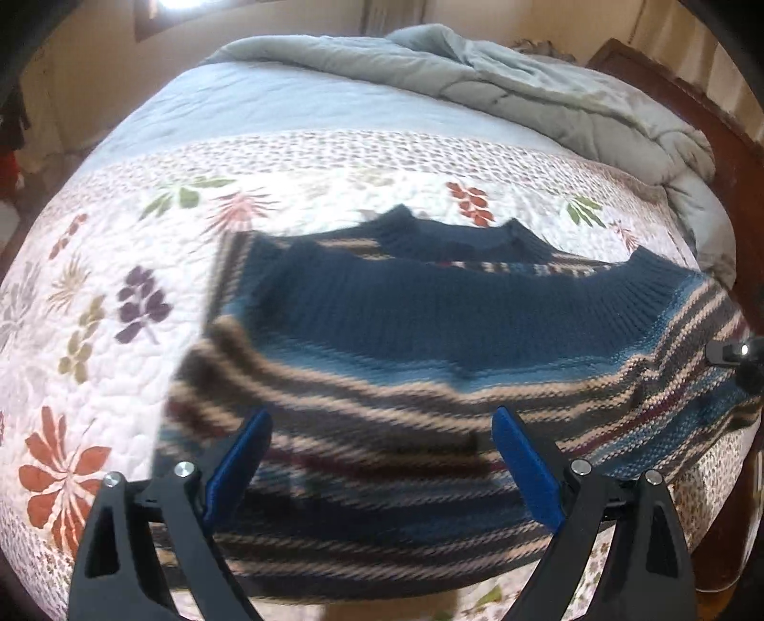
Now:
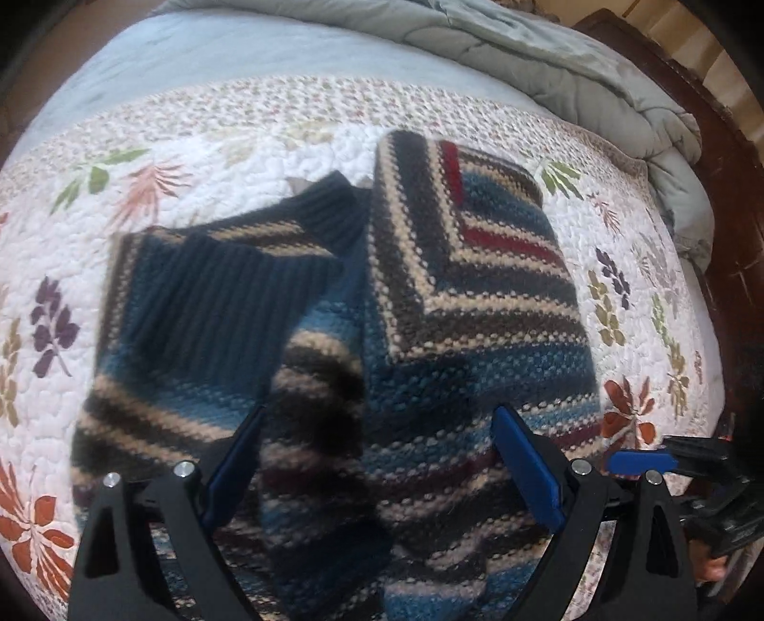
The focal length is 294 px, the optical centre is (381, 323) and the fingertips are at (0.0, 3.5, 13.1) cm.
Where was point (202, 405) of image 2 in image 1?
[304, 356]
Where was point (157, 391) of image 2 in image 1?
[265, 343]
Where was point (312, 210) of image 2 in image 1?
[386, 232]
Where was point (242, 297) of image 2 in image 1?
[342, 284]
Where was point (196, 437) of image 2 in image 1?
[296, 379]
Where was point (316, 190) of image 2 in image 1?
[387, 218]
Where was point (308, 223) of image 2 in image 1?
[384, 240]
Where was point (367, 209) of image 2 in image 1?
[428, 234]
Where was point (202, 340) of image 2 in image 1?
[309, 310]
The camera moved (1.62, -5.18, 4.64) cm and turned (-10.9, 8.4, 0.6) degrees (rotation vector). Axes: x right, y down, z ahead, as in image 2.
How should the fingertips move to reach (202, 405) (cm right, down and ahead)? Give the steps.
Match in image 1: (304, 356)
Lens distortion: too large to triangulate
Estimated depth ≈ 12.1 cm
Right of the camera ≈ -8.8 cm
Down from the camera ≈ 4.0 cm
From the fingertips = (right, down, depth) - fingertips = (-8.8, 4.0, 12.1) - (0.0, 3.5, 13.1) = (-8.8, 0.5, -1.0) cm
Would the fingertips close on that exact spot? no
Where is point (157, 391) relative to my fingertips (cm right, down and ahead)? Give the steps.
Match in image 1: (265, 343)
Lens distortion: too large to triangulate
Estimated depth ≈ 11.3 cm
Right of the camera ≈ -11.2 cm
Down from the camera ≈ 3.4 cm
From the fingertips = (right, down, depth) - fingertips = (-11.2, 3.4, 11.3) - (0.0, 3.5, 13.1) = (-11.2, -0.1, -1.8) cm
Would the fingertips close on that exact spot? no
